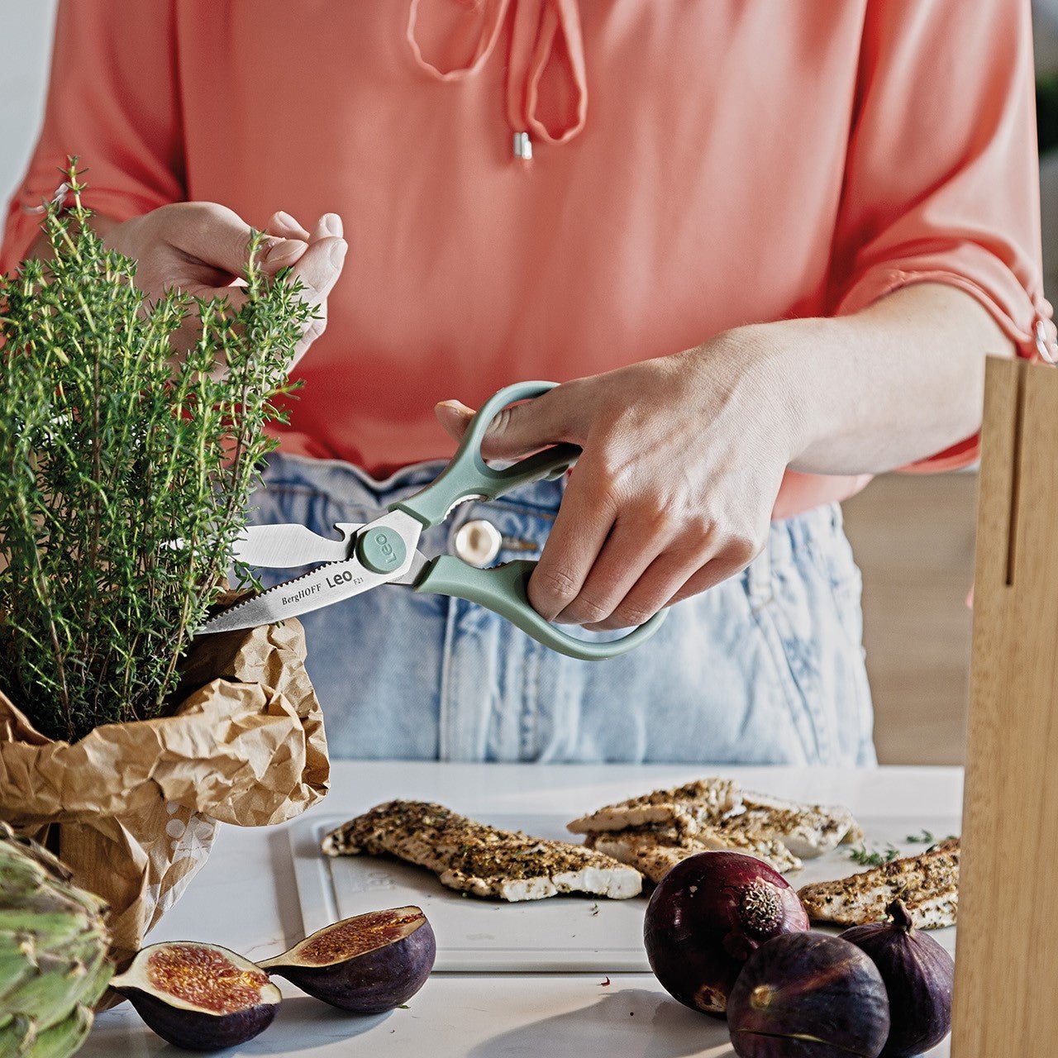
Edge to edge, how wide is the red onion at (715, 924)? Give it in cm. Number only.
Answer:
5.9
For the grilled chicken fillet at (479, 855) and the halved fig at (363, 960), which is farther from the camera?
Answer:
grilled chicken fillet
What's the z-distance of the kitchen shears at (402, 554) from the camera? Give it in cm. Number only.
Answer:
79.7
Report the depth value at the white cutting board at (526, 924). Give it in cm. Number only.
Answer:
82.4
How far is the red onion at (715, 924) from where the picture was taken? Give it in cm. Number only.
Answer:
72.1
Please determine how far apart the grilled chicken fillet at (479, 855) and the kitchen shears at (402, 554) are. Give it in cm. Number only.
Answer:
15.4
